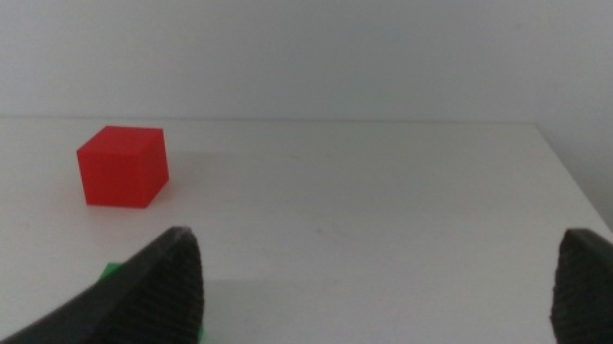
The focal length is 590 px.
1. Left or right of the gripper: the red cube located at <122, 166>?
Left.
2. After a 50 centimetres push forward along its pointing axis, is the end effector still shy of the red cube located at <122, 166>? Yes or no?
No.
